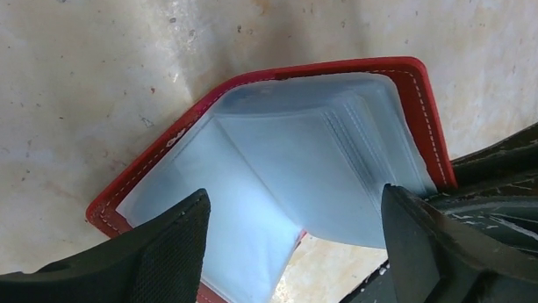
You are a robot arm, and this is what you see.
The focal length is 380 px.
With the gripper as reference, the pale plastic sleeves near (274, 156) sits to the left.
